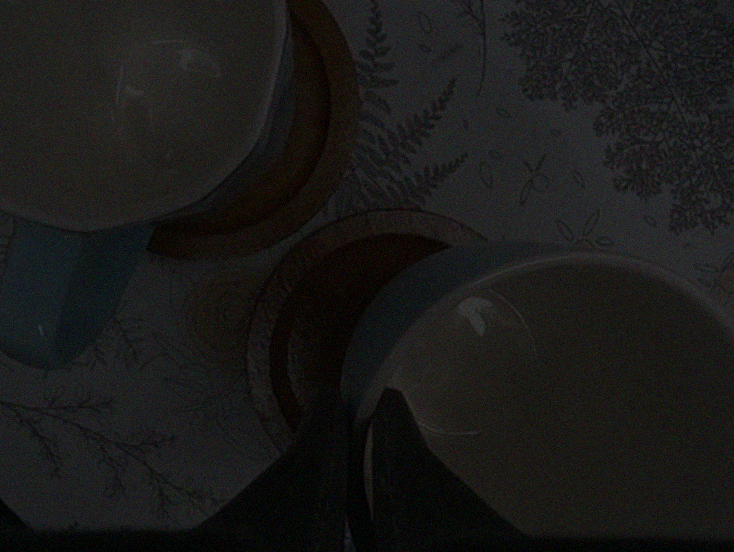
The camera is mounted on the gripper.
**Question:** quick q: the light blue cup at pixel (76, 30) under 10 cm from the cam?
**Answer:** no

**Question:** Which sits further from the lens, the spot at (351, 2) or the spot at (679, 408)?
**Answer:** the spot at (351, 2)

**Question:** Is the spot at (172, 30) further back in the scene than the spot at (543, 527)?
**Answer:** yes

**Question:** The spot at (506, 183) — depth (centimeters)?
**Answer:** 27.5 cm

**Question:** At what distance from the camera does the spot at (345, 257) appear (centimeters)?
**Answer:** 26.6 cm

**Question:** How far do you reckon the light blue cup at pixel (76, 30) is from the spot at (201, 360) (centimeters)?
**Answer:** 12.1 cm

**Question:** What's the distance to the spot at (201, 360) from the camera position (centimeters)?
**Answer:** 27.2 cm

